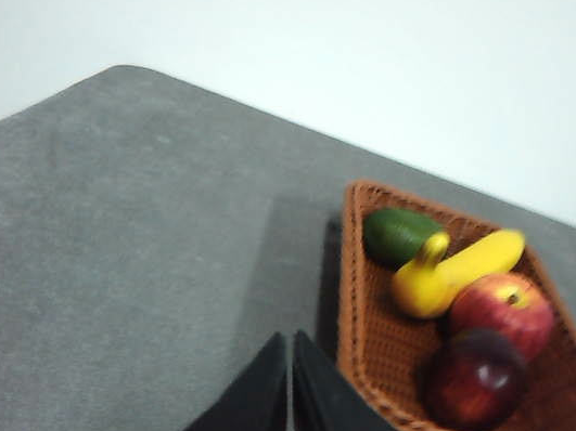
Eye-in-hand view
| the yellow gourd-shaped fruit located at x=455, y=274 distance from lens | 0.41 metres. |
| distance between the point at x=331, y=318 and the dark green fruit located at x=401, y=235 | 0.11 metres. |
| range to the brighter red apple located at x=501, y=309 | 0.35 metres. |
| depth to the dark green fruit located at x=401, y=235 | 0.44 metres. |
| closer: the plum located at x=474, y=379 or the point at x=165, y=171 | The plum located at x=474, y=379. |
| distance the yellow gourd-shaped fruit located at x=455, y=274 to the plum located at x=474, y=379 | 0.13 metres. |
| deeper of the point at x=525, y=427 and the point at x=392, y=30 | The point at x=392, y=30. |
